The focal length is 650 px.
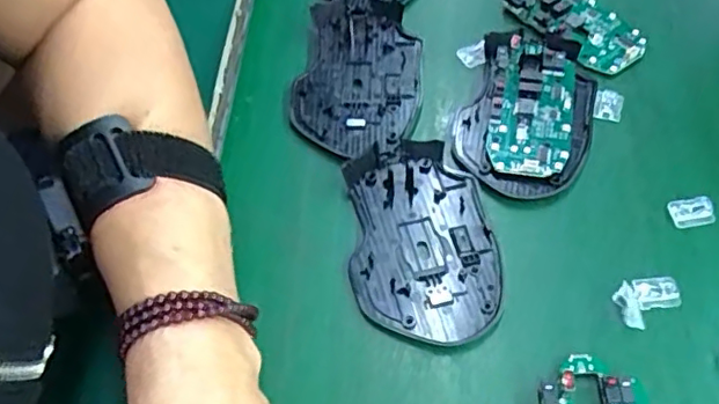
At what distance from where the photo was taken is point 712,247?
12.51 inches

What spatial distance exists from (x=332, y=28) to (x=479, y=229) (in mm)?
161

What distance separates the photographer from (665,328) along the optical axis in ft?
0.966

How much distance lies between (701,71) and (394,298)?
25.5cm

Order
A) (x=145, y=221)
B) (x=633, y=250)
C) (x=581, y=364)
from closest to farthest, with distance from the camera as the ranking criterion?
(x=145, y=221) < (x=581, y=364) < (x=633, y=250)

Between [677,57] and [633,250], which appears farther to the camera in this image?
[677,57]

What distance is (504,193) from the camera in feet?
1.130

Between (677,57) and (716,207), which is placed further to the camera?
(677,57)

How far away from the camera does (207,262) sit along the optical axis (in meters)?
0.258

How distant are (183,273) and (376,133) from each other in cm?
15.8

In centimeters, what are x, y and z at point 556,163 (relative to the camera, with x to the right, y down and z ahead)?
(10.6, -1.9, 34.5)

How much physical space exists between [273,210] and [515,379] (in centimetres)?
15.2

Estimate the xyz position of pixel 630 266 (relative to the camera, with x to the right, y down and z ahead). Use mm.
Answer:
(135, 32, 311)

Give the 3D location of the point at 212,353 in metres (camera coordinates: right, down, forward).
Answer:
(-0.054, 0.057, 0.239)

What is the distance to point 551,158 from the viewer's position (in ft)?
1.139

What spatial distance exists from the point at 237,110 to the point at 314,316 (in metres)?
0.138

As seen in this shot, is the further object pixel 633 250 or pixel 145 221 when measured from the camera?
pixel 633 250

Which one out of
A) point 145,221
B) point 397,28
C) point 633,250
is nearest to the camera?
point 145,221

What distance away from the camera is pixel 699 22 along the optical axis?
0.441 metres

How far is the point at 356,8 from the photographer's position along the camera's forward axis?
421 millimetres

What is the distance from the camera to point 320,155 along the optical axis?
365 mm

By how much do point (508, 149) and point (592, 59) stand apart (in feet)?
0.282

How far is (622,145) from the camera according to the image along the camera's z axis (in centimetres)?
36.6
